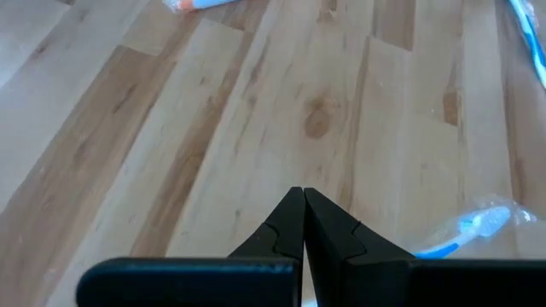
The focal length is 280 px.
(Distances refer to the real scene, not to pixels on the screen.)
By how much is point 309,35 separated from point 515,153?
19.3 centimetres

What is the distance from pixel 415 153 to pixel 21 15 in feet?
0.975

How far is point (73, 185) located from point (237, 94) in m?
0.115

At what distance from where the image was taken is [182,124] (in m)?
0.182

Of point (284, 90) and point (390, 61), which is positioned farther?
point (390, 61)

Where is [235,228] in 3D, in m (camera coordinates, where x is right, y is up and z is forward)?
(-0.024, -0.043, 0.163)

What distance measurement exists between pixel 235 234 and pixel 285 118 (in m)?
0.086

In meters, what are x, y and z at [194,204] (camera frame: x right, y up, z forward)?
(-0.048, -0.029, 0.165)

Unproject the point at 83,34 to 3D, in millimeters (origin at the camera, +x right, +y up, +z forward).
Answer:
(-137, 87, 195)

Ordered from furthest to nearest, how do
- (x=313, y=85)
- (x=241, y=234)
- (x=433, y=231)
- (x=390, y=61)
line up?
1. (x=390, y=61)
2. (x=313, y=85)
3. (x=433, y=231)
4. (x=241, y=234)

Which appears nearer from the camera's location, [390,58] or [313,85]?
[313,85]

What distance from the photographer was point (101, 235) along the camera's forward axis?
0.150 metres

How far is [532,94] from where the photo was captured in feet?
0.817

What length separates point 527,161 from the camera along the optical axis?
0.219 meters

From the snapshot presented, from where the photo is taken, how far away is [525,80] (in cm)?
25.4

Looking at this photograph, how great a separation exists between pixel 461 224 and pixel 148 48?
251 millimetres

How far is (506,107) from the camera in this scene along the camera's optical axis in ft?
0.778

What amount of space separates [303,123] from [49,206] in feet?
0.528

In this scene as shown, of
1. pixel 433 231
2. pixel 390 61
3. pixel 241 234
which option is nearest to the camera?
pixel 241 234

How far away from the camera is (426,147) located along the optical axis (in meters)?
0.208

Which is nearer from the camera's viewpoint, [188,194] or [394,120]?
[188,194]

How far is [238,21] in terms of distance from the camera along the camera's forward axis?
22.3 cm

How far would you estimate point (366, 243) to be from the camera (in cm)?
6.3
